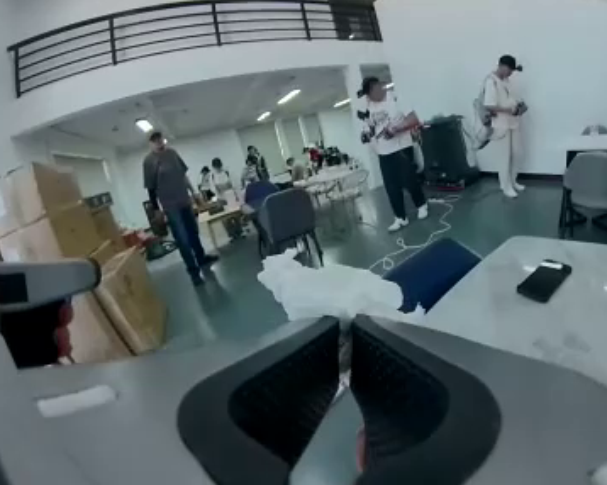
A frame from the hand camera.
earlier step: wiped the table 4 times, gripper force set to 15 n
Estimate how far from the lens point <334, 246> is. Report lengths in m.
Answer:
2.63 m.
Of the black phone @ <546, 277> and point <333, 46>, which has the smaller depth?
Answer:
The black phone @ <546, 277>.
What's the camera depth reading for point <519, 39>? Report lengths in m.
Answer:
1.74 m.
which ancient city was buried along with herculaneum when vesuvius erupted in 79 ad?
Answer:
it was pompeii.
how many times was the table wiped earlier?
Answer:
4 times
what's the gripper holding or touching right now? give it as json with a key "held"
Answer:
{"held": "crumpled white tissue or thin plastic"}
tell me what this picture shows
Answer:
a gripper's black jaws are over a table in a big room with people standing around, chairs, tables and a stack of cardboard boxes.
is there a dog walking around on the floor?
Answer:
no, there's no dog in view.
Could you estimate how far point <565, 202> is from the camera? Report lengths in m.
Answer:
1.33 m.
